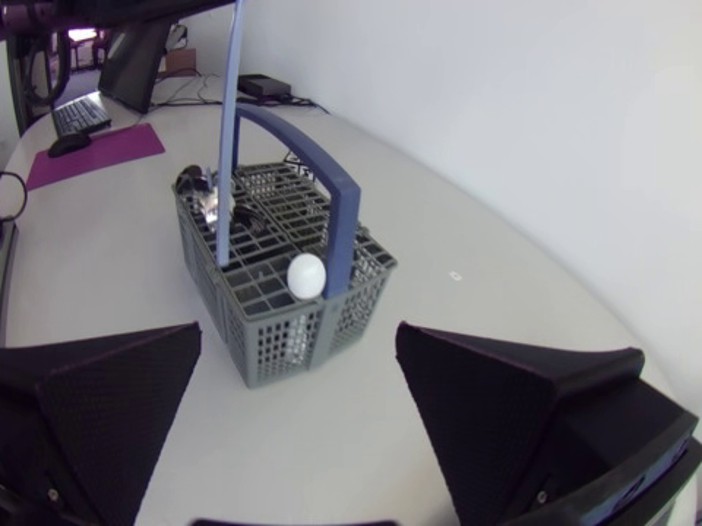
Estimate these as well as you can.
Prompt: Tell me: the surface at (414, 132) or the blue handle at (338, 184), which is nearer the camera? Return JSON.
Response: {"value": "blue handle at (338, 184)"}

Prompt: Estimate how far from the lens the surface at (81, 124) is. Measure in meters. Return JSON.
Response: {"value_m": 0.662}

Prompt: whether the surface at (439, 205) is farther from the viewer than the basket at (285, 292)
Return JSON.
Response: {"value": true}

Prompt: Find the distance between the surface at (152, 221) and the camera. Measure in meters. Return JSON.
Response: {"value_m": 0.449}

Prompt: Range to the surface at (354, 113)? Measure in meters. Return JSON.
Response: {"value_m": 0.929}

Prompt: Can you tell how far the surface at (574, 174) is from the camera? Measure in meters. Return JSON.
Response: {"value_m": 0.527}

Prompt: Depth of the surface at (350, 329) from the viewer? Measure in meters. Return JSON.
Response: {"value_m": 0.325}

